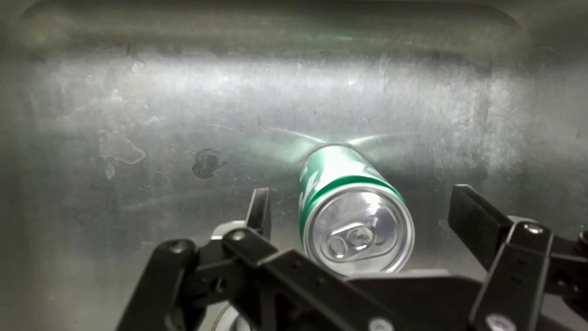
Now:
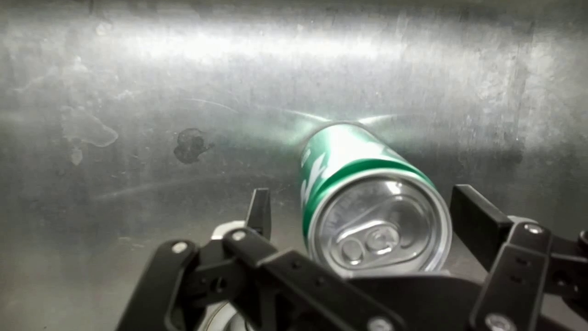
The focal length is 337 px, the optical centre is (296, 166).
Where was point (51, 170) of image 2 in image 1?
[88, 184]
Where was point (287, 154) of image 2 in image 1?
[288, 170]
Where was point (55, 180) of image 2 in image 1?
[91, 192]
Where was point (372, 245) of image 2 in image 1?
[353, 242]
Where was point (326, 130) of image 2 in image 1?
[321, 151]
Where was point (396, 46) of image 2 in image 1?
[379, 81]
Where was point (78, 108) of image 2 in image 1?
[113, 132]
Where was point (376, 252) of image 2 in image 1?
[356, 247]
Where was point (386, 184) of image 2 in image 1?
[364, 194]
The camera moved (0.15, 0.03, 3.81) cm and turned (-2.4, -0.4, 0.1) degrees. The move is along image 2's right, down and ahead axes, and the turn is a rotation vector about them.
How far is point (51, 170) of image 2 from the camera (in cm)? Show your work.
In image 1: (88, 184)
Lens distortion: small
Without the rotation = (88, 184) rotated by (2.4, 0.4, -0.1) degrees = (92, 170)
Disparity in x = 92 - 51 = 41 px
Pixels from centre = 92 - 296 = -204 px
Depth = (focal length × move right - pixels from centre × move ahead) / disparity = (337 × 0.15 - (-204) × 3.81) / 41 = (50.55 - (-777.24)) / 41 = 827.79 / 41 = 20.2 cm
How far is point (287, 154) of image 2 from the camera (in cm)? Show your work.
In image 1: (288, 170)
Lens distortion: small
Without the rotation = (288, 170) rotated by (2.4, 0.4, -0.1) degrees = (290, 156)
Disparity in x = 290 - 287 = 3 px, too small to triangulate
Depth ≈ 21.9 cm
